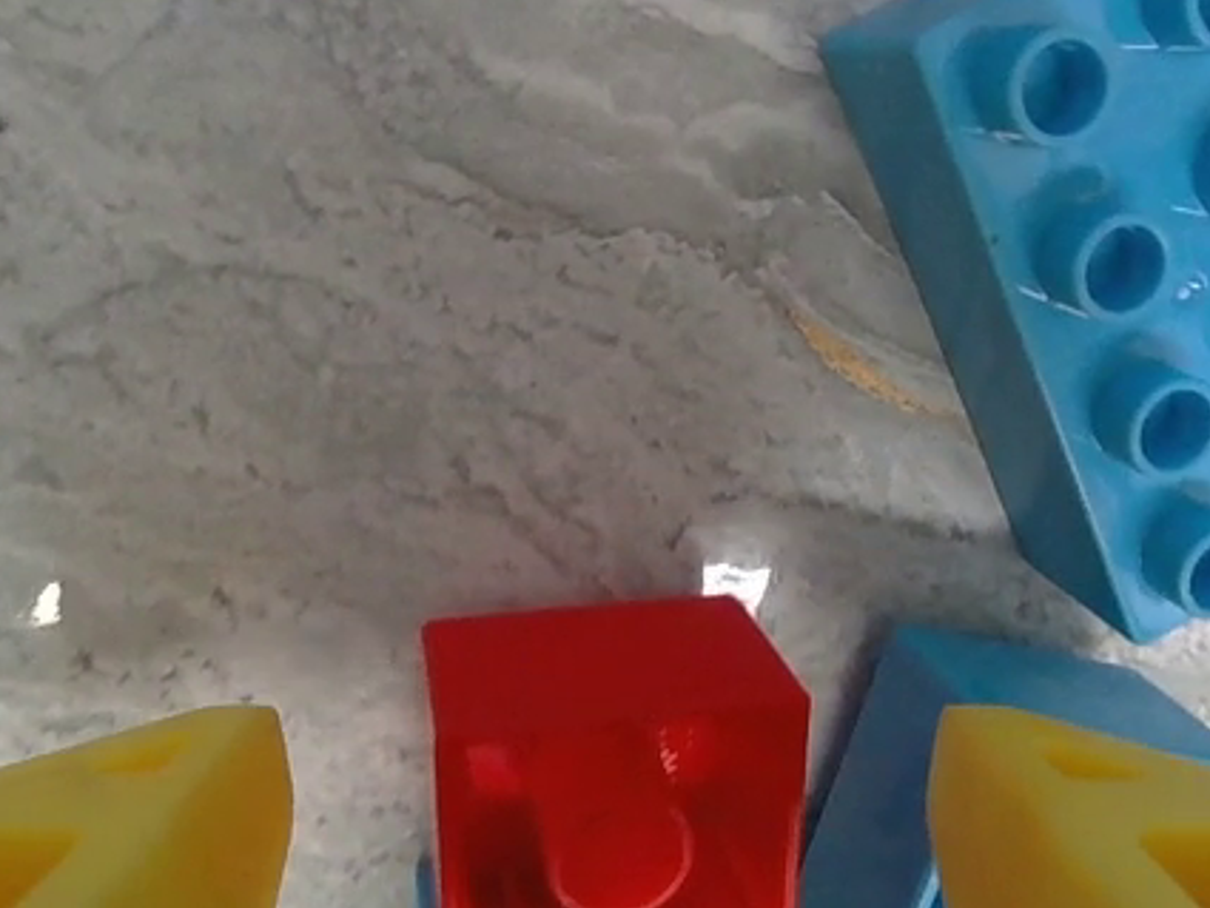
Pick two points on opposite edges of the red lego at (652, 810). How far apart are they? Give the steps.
True size ≈ 3.2 cm
Edge pixels: (435, 821), (805, 803)
Size in the image = sqrt((805 - 435)^2 + (821 - 803)^2) = 370 px
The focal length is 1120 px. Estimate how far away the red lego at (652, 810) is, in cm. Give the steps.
Depth = focal length * true size / size in the image = 1120 * 3.2 / 370 = 9.7 cm
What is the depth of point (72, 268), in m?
0.096
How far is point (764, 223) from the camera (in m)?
0.108
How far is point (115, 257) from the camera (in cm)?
9.7
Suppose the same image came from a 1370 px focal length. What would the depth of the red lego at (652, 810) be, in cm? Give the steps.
Depth = focal length * true size / size in the image = 1370 * 3.2 / 370 = 11.8 cm
